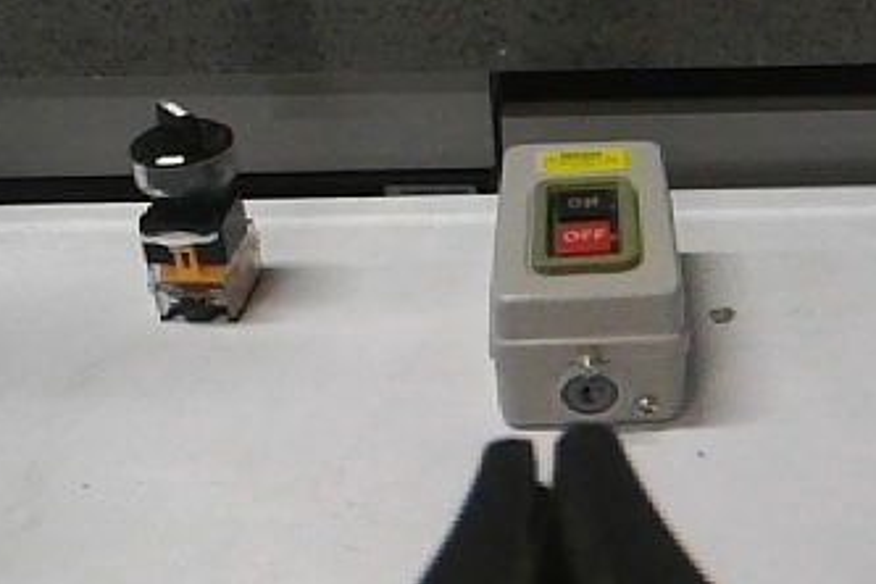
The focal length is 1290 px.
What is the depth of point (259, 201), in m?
0.544
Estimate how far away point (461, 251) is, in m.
0.498
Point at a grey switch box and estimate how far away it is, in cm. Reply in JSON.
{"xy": [590, 306], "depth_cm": 37.7}
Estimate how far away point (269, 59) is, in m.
0.504
